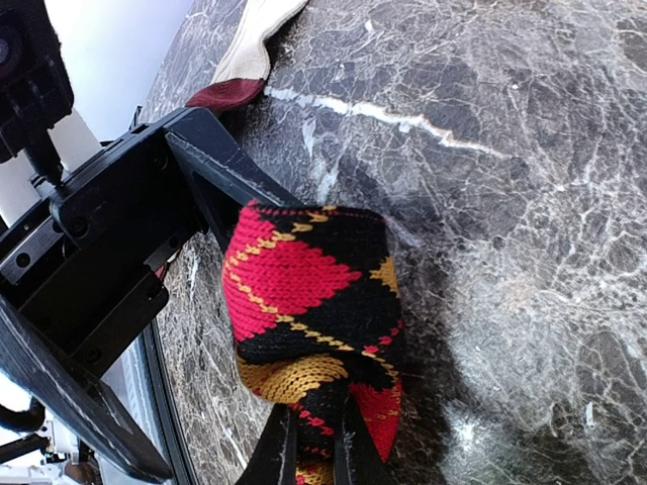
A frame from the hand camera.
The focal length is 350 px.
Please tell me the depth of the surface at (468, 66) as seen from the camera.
9.3 cm
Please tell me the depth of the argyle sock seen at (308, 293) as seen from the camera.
7.3 cm
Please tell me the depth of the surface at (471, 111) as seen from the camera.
9.1 cm
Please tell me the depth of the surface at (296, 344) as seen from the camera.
7.6 cm
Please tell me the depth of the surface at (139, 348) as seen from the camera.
29.5 cm
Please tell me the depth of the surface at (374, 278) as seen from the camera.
7.6 cm
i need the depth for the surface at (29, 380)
6.3 cm
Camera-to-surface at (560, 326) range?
6.6 cm
